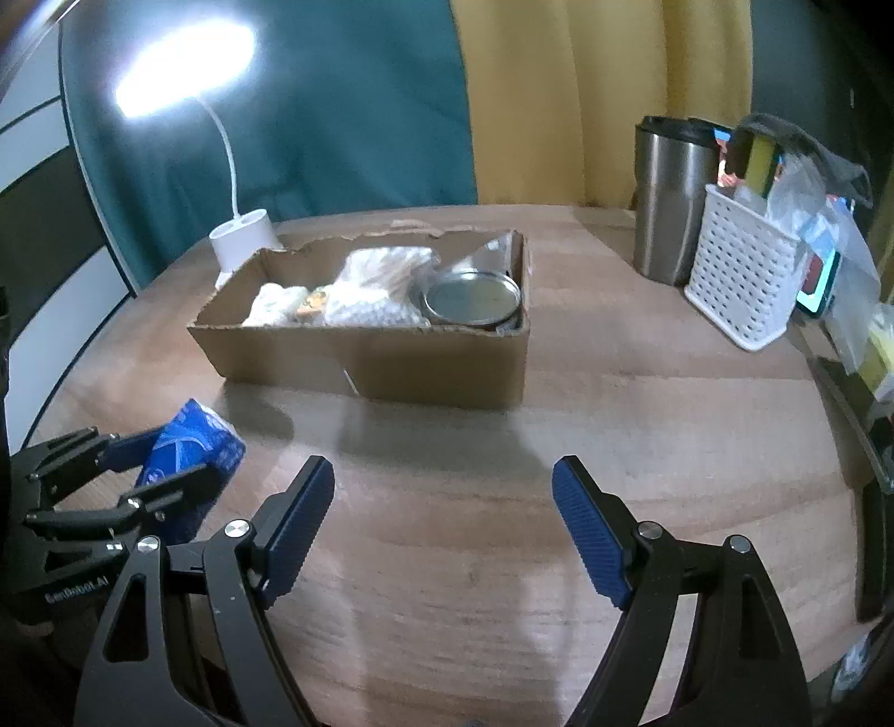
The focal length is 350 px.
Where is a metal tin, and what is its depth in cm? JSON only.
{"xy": [479, 298], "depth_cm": 19.2}
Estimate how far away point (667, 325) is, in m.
0.249
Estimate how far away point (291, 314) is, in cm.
27.7
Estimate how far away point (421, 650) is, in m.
0.121
